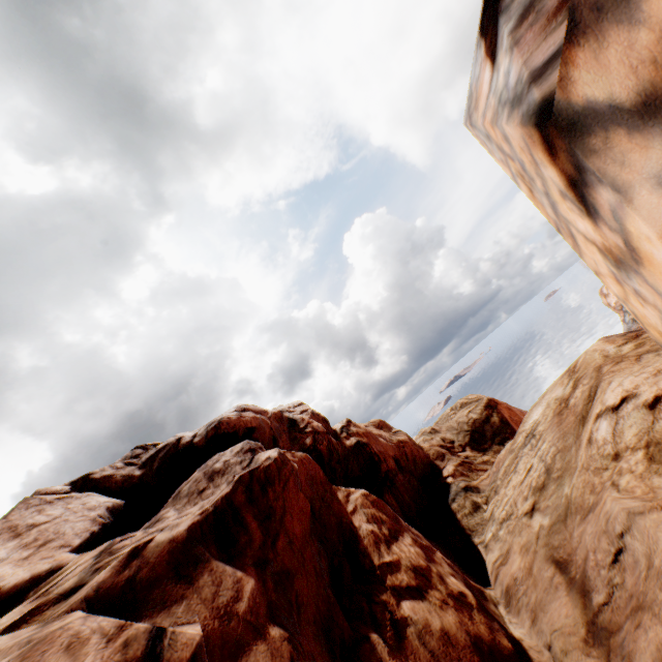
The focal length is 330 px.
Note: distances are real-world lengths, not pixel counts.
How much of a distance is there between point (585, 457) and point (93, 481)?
49.7 ft

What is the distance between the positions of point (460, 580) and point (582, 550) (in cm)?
382

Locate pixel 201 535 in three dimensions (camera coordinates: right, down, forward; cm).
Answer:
(-259, 408, 661)

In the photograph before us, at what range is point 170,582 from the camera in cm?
526

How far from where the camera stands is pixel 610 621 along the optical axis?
6.12 meters

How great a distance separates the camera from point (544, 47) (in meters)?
3.63

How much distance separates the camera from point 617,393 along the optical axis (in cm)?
917

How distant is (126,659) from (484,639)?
7.98 meters

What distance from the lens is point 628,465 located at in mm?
7637

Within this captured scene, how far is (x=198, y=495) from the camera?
885 cm

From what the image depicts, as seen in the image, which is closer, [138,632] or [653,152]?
[653,152]

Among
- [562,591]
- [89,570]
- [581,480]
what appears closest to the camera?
[89,570]

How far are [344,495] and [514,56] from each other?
13.0 meters

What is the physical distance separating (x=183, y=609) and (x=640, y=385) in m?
11.3

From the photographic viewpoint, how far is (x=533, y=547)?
9.77 m

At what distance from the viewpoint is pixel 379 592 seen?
8523 millimetres

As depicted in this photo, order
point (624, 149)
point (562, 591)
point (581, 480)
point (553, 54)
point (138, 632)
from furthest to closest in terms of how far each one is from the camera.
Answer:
1. point (581, 480)
2. point (562, 591)
3. point (553, 54)
4. point (138, 632)
5. point (624, 149)

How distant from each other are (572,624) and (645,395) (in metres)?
5.53

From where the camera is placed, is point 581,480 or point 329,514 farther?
point 329,514

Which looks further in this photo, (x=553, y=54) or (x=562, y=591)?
(x=562, y=591)

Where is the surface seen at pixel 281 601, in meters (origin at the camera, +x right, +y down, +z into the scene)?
(-0.94, 5.17, 6.33)

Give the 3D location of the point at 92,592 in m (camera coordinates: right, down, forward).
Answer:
(-3.35, 3.67, 4.65)

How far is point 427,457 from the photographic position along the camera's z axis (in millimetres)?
21719
